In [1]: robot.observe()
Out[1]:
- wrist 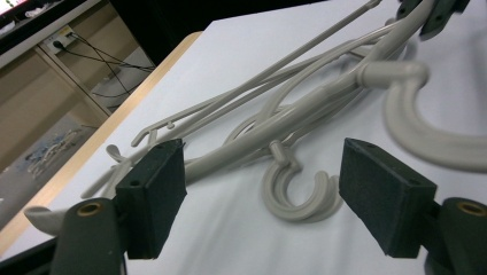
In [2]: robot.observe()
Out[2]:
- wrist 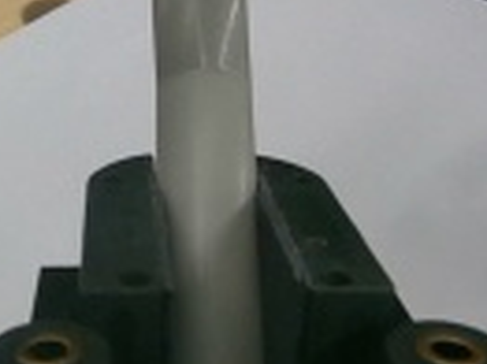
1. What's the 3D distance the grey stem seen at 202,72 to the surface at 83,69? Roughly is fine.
42 cm
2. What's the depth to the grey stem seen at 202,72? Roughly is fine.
12 cm
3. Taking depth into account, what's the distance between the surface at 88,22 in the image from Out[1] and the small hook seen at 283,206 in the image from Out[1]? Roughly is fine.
169 cm
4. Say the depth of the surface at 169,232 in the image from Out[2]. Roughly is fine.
10 cm
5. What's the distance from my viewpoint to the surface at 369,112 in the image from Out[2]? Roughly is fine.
54 cm
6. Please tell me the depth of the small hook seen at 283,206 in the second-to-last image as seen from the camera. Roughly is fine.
23 cm
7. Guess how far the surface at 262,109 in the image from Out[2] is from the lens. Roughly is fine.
52 cm
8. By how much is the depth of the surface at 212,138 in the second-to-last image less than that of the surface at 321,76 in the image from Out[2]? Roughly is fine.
22 cm
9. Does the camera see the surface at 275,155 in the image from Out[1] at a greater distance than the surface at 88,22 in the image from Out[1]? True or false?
False
